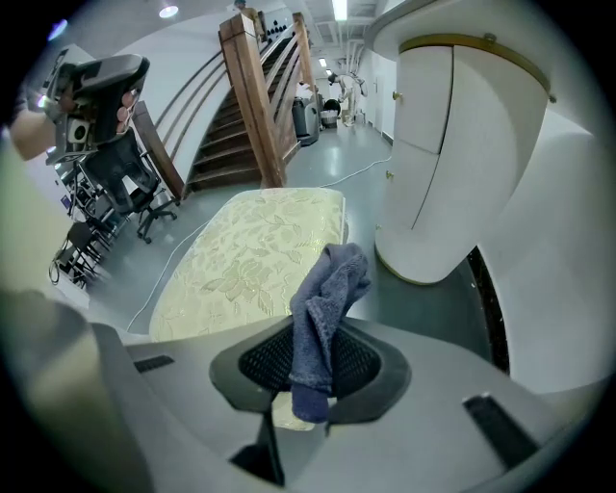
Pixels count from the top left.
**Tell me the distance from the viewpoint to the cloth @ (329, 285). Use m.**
~0.097 m

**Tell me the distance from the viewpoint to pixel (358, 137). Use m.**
~2.061 m

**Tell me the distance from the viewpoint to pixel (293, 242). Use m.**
~0.180 m

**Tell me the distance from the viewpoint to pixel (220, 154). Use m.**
~1.353 m

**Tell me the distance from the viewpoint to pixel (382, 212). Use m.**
~0.523 m

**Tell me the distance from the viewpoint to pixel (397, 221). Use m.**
~0.433 m

